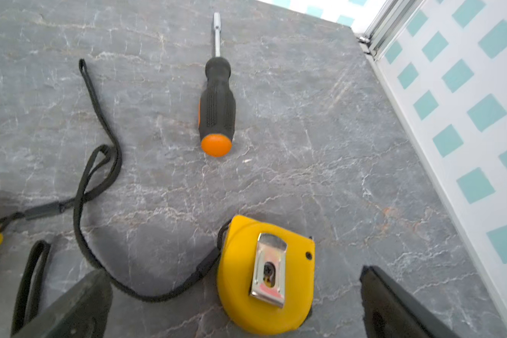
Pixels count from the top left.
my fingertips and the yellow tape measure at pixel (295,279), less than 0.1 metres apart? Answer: yes
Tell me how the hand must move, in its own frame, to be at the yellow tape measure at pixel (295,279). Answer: Shift 0.035 metres right, 0.041 metres down and 0.036 metres forward.
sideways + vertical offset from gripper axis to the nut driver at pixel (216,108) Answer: The alignment correction needed for the nut driver at pixel (216,108) in the gripper's own frame is 0.014 metres left and 0.024 metres up.
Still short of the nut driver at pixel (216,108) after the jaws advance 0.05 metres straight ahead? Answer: yes
